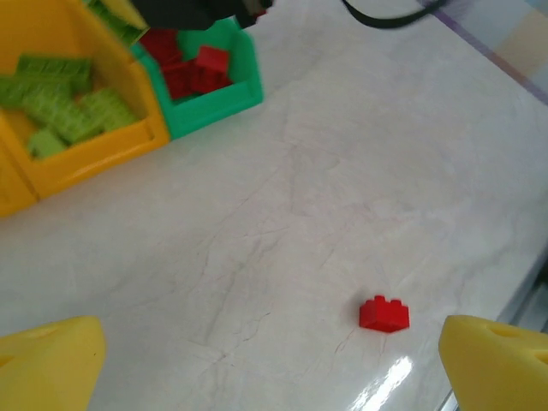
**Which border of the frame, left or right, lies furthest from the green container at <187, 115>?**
Right

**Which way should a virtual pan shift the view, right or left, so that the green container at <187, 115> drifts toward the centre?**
Left

